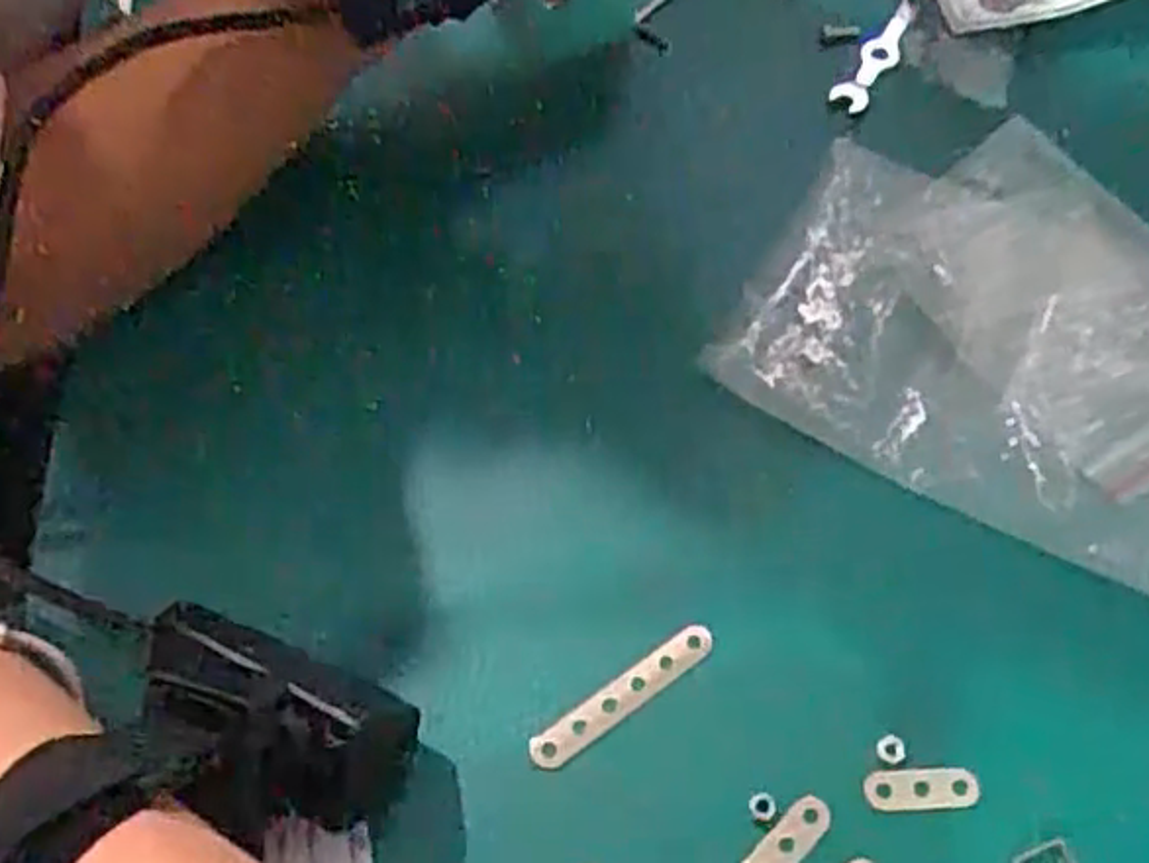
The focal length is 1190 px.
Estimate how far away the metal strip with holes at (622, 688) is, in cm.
32.8
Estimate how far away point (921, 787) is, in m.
0.31
